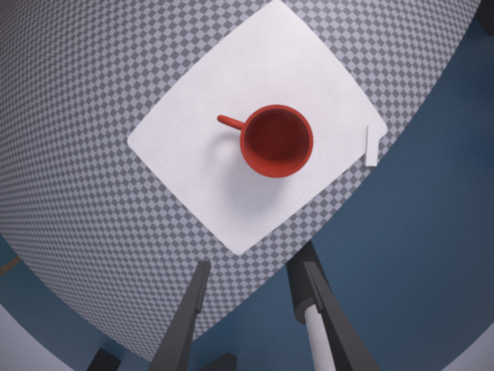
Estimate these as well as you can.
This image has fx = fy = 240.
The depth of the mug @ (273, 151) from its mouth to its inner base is 7 cm.
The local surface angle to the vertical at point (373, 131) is 90°.
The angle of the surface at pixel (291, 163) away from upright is 3°.
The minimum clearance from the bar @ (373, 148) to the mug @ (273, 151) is 11 cm.
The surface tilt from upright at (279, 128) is 90°.
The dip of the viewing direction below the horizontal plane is 74°.
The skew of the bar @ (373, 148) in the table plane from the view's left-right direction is 89°.
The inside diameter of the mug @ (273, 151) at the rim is 8 cm.
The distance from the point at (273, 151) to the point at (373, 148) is 16 cm.
